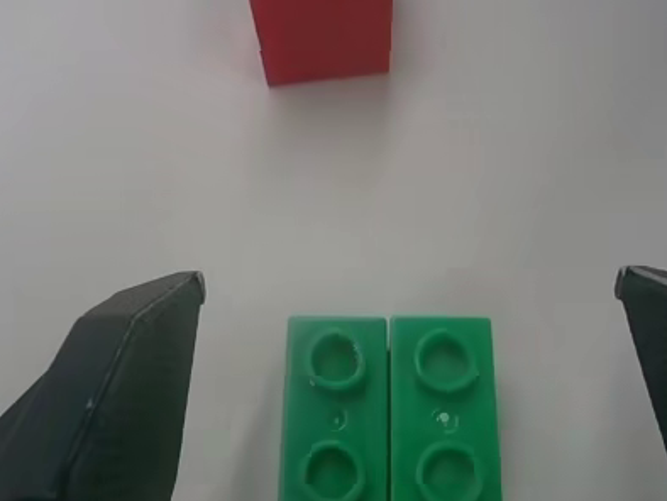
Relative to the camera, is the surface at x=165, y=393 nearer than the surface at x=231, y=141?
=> Yes
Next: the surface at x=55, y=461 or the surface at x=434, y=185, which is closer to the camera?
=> surface at x=55, y=461
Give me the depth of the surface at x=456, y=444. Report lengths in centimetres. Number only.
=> 9.7
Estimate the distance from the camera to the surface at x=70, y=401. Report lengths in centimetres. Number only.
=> 6.4
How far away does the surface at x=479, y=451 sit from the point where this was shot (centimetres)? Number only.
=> 9.9
